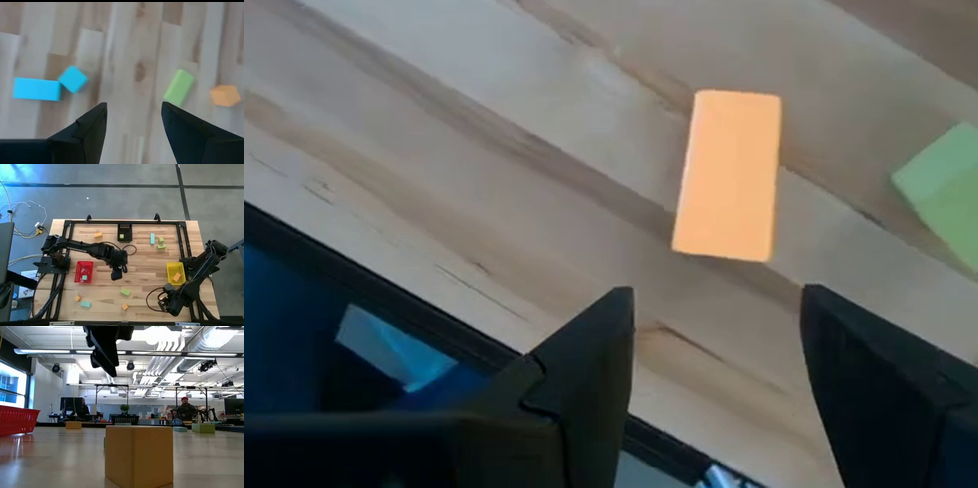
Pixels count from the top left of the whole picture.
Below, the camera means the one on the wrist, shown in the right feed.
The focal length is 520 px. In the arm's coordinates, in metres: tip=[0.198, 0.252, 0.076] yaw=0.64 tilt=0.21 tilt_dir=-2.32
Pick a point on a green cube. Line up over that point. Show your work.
Green cube: at (977, 193)
Spot straight below the gripper: (742, 229)
Offset right in the image ~ 0.065 m
Offset up in the image ~ 0.010 m
Image right, in the arm's axes = (cos(yaw), sin(yaw)) = (cos(0.64), sin(0.64)) = (0.802, 0.597)
Image up, in the arm's axes = (-sin(yaw), cos(yaw)) = (-0.597, 0.802)
Move = offset right * image right + offset up * image up = 0.065 * (0.802, 0.597) + 0.010 * (-0.597, 0.802) = (0.046, 0.047) m
Target = tip + move = (0.198, 0.252) + (0.046, 0.047) = (0.244, 0.299) m
Distance to move = sqrt(0.046**2 + 0.047**2) = 0.066 m
Lined up before the move (within 0.02 m)? 0.066 >= 0.02, so no
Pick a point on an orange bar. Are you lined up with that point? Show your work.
Orange bar: at (730, 175)
Spot straight below the gripper: (742, 229)
Offset right in the image ~ -0.005 m
Offset up in the image ~ 0.013 m
Image right, in the arm's axes = (cos(yaw), sin(yaw)) = (cos(0.64), sin(0.64)) = (0.802, 0.597)
Image up, in the arm's axes = (-sin(yaw), cos(yaw)) = (-0.597, 0.802)
Move = offset right * image right + offset up * image up = -0.005 * (0.802, 0.597) + 0.013 * (-0.597, 0.802) = (-0.012, 0.007) m
Target = tip + move = (0.198, 0.252) + (-0.012, 0.007) = (0.186, 0.259) m
Distance to move = sqrt((-0.012)**2 + 0.007**2) = 0.014 m
Lined up (within 0.02 m)? 0.014 < 0.02, so yes
